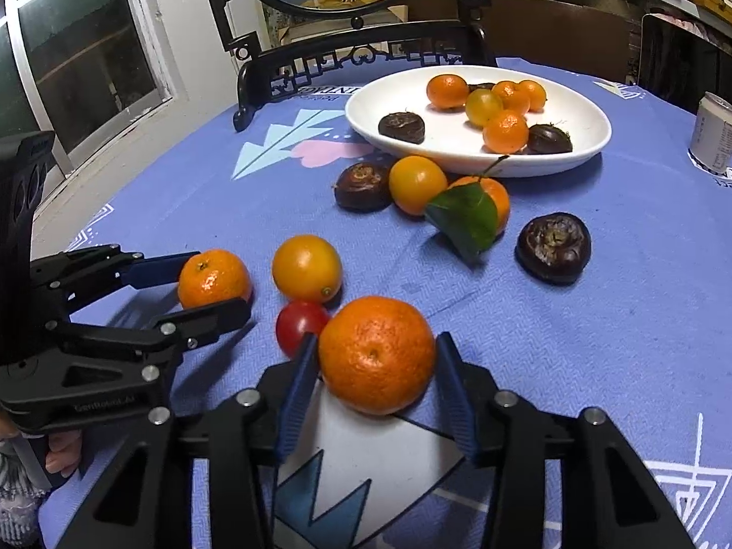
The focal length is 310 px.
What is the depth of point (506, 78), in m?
0.314
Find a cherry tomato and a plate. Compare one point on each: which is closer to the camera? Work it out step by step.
Cherry tomato: at (298, 318), depth: about 13.1 cm
Plate: at (453, 142), depth: about 24.7 cm
Depths: 13.1 < 24.7
Answer: cherry tomato
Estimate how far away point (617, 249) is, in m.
0.155
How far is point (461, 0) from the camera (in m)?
0.320
